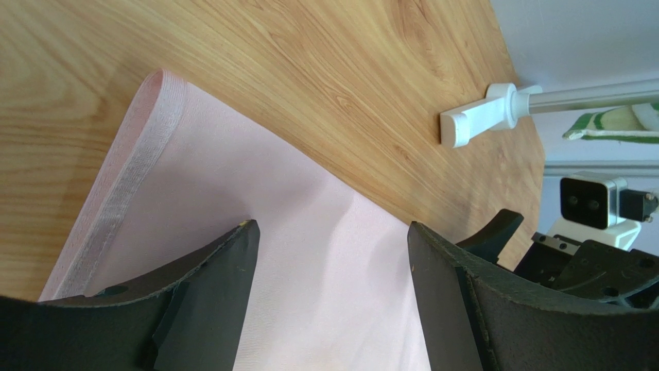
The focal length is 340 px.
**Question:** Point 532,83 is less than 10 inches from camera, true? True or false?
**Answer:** false

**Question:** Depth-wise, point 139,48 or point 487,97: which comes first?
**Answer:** point 139,48

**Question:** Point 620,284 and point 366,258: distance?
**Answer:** 6.3 inches

